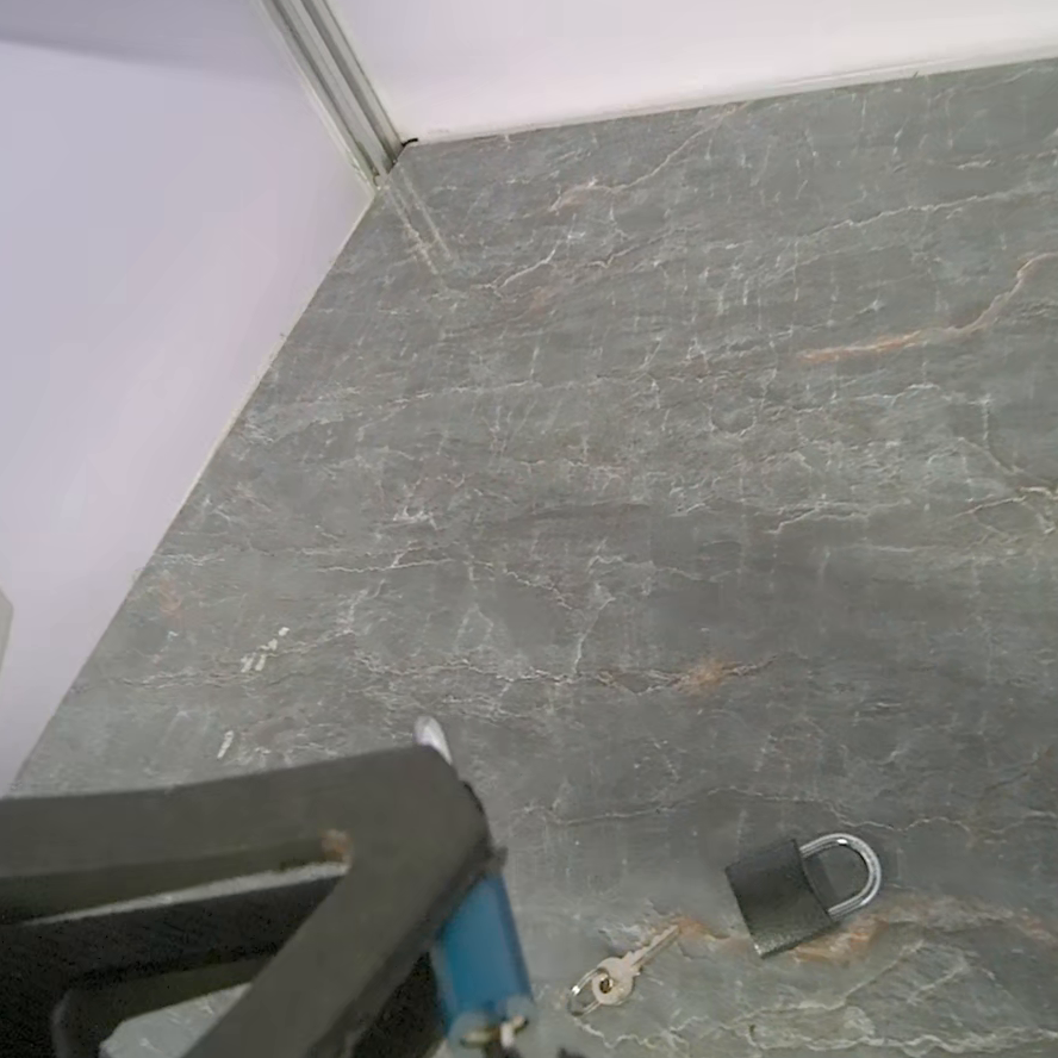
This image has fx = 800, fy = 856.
(1) If a cover slid in from the right edge of the image, would the black padlock be hidden after or before the small silver key at 607,985?
Solution: before
(2) Printed on a clear overhead transparency and flipped over, which side of the small silver key at 607,985 would the black padlock show up on, right or left?
Solution: left
